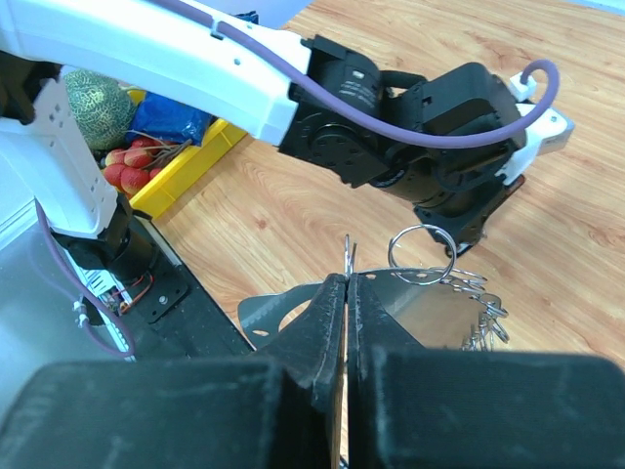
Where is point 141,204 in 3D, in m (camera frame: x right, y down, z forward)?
(-0.248, -0.044, 0.631)

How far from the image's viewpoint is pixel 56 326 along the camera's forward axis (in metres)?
0.622

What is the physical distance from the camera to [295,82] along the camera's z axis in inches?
10.26

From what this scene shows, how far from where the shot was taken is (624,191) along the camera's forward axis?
452 mm

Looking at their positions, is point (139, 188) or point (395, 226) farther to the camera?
point (139, 188)

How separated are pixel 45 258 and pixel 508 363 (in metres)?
0.807

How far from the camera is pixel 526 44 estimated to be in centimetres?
60.9

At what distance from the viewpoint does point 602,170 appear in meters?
0.473

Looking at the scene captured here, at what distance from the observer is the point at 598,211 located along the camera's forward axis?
1.479ft

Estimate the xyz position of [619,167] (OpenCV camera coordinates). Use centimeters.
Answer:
(36.6, -8.0, 46.8)

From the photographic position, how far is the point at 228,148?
2.252ft

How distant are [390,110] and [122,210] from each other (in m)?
0.372

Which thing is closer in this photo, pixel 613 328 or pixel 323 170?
pixel 613 328

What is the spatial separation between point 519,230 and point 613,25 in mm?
376

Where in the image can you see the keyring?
(453,257)

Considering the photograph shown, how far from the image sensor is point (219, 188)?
2.172 ft

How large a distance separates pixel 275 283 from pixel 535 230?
32.1 cm

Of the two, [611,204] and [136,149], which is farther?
[136,149]
